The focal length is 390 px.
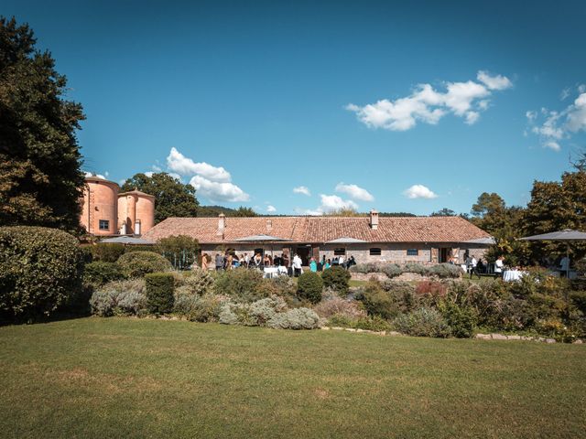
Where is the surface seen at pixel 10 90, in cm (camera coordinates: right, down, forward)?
(-1050, -482, 1467)

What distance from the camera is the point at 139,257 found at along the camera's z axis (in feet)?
50.1

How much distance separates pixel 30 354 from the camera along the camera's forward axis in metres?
6.91

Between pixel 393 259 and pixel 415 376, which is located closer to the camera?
pixel 415 376

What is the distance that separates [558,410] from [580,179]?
23.9m

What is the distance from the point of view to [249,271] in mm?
13688

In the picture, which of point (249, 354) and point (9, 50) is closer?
point (249, 354)

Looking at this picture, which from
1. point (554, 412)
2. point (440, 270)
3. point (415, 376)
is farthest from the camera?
point (440, 270)

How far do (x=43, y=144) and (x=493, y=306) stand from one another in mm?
17023

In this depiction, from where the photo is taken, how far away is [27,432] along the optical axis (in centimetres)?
424

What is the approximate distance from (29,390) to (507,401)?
20.8ft

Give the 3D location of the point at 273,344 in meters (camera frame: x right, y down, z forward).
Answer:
(-0.40, 2.56, 8.08)

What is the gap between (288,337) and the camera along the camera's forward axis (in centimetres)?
894

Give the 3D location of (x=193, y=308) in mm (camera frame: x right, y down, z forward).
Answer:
(-2836, 2548, 11266)

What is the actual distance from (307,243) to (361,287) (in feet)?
63.6

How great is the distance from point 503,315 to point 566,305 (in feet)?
5.08

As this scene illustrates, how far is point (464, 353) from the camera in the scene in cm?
760

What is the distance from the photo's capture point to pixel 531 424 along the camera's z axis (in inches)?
179

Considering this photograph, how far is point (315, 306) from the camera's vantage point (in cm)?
1217

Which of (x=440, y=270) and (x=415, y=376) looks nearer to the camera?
(x=415, y=376)

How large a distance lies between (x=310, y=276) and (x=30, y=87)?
44.1 feet

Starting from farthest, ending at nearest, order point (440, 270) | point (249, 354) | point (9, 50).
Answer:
1. point (440, 270)
2. point (9, 50)
3. point (249, 354)

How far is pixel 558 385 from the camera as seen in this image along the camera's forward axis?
582cm
